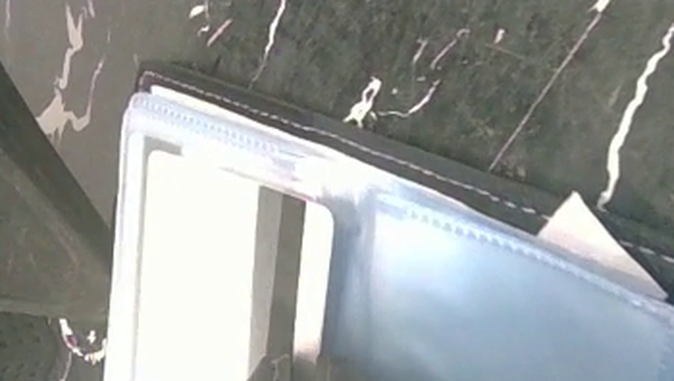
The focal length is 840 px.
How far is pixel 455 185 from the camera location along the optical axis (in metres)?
0.136

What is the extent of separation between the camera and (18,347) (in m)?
0.233

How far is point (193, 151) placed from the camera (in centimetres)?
16.2

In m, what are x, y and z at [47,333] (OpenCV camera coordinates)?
(-0.086, 0.042, 0.242)

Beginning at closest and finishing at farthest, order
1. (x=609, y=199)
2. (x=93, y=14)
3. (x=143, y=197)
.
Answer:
(x=609, y=199) → (x=143, y=197) → (x=93, y=14)

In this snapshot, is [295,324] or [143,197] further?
[143,197]

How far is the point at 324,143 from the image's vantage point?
0.157 metres

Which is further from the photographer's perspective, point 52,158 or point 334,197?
point 52,158

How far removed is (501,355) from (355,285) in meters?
0.028

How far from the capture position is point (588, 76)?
0.393ft

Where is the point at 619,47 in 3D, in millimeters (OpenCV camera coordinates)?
(38, -19, 116)

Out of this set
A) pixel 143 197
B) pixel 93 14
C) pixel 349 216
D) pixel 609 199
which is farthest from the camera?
pixel 93 14

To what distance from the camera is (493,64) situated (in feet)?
0.429

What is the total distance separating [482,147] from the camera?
0.133m

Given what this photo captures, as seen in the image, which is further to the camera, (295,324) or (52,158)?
(52,158)

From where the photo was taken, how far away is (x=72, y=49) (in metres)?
0.225

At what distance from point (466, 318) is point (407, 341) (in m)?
0.011

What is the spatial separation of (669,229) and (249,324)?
7.5cm

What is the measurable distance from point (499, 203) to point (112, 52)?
0.394 ft

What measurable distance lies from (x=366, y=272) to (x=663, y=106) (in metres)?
0.051

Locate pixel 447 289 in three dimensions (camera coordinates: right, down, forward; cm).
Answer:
(1.7, 1.5, 12.8)

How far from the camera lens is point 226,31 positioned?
0.584ft

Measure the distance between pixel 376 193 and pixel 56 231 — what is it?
8.1 centimetres
